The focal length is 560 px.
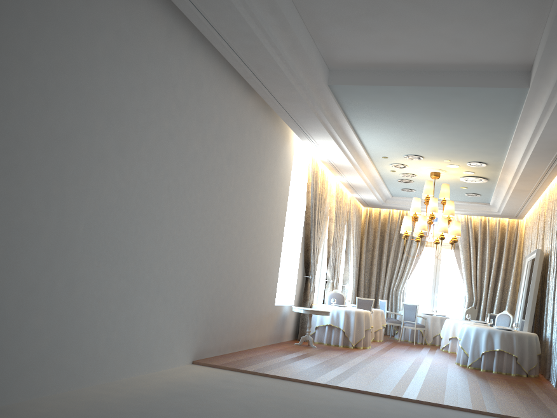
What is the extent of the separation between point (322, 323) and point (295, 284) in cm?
107

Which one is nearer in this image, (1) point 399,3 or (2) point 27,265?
(2) point 27,265

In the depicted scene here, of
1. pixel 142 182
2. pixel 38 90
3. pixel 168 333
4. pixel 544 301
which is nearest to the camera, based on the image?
pixel 38 90

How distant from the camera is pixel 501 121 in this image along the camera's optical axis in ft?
30.6

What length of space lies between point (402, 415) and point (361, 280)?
12381mm

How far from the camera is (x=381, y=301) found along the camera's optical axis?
1667cm

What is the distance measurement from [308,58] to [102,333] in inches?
174

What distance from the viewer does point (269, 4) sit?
6.34 m

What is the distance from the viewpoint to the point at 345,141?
11.4 metres

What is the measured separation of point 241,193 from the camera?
9.01 m

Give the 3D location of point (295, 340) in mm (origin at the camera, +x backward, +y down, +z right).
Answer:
(-12617, 2941, 394)

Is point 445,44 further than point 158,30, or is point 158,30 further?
point 445,44

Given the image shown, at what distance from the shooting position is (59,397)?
5.07m

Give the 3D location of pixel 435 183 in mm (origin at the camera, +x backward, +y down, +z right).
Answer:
(-14840, -674, 4170)

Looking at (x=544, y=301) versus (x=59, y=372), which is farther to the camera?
(x=544, y=301)

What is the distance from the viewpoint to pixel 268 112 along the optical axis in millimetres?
9919

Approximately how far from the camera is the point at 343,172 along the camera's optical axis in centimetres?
1375

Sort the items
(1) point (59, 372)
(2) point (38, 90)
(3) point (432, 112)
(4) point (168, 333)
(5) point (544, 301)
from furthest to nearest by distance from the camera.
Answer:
(5) point (544, 301)
(3) point (432, 112)
(4) point (168, 333)
(1) point (59, 372)
(2) point (38, 90)

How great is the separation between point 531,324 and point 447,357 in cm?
202

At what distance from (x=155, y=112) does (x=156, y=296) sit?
216cm

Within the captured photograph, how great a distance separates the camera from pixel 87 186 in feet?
17.6

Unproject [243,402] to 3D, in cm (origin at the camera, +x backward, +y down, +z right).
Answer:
(-575, 197, -35)

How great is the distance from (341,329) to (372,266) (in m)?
6.26
